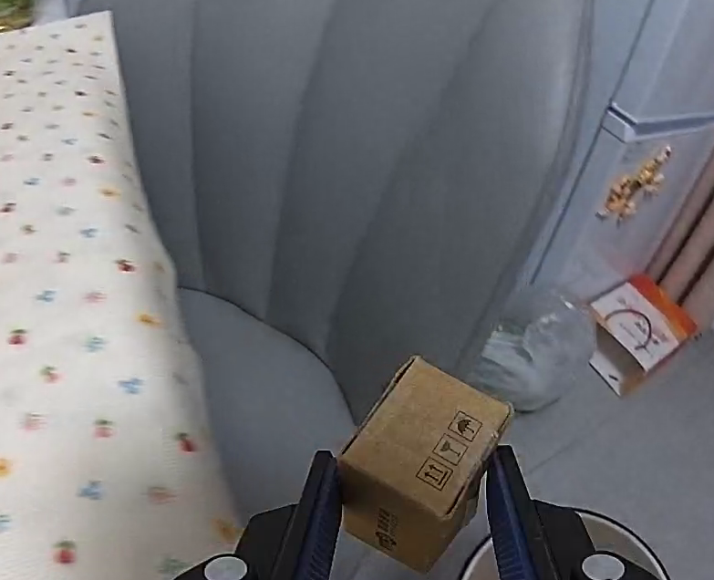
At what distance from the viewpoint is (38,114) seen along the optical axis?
298mm

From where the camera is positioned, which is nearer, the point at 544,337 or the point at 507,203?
the point at 507,203

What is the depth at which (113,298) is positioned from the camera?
8.10 inches

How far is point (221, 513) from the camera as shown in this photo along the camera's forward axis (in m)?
0.162

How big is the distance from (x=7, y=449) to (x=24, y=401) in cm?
1.9

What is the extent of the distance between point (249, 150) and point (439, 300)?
24.0 centimetres

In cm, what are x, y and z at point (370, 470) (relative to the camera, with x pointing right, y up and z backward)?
(0.2, -3.6, -10.9)

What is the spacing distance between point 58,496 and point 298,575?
0.111m

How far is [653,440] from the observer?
105.9cm

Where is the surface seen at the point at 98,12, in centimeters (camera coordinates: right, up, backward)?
(-22.0, 23.3, -39.4)

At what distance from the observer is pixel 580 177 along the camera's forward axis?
90.5 cm

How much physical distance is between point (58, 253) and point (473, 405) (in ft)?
0.615

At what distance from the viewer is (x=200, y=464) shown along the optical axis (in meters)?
0.171

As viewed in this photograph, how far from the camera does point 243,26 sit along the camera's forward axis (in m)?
0.458

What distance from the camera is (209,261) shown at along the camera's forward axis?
0.593 m

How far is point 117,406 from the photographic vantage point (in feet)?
0.567

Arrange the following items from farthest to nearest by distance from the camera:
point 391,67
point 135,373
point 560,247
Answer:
1. point 560,247
2. point 391,67
3. point 135,373

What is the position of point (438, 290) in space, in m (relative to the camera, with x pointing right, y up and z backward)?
(0.057, 0.000, -0.394)

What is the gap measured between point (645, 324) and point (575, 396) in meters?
0.241

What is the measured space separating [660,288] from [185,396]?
1333 millimetres

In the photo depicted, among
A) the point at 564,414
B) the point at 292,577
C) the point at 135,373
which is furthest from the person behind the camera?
the point at 564,414

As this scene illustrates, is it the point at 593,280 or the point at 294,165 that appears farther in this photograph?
the point at 593,280

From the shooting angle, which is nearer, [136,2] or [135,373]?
[135,373]
